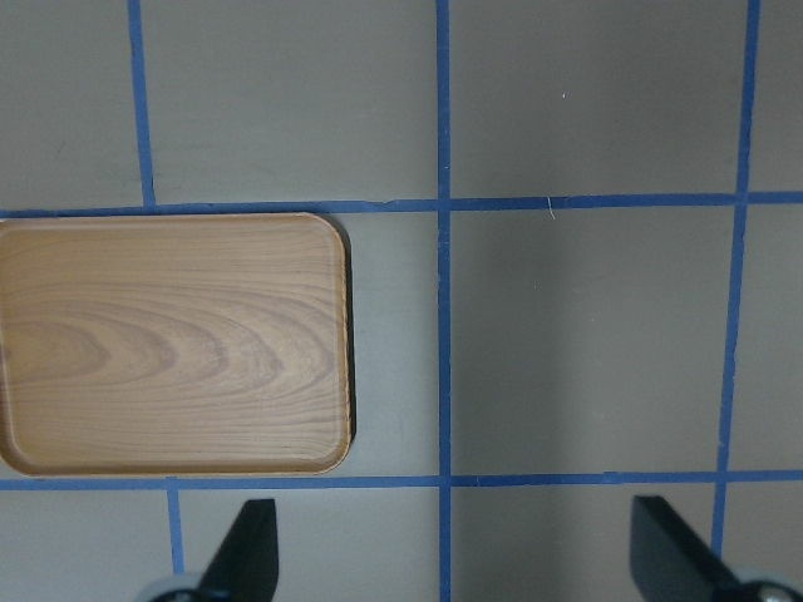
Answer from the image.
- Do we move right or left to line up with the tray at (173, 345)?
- Left
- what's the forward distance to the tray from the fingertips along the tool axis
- Approximately 33.8 cm
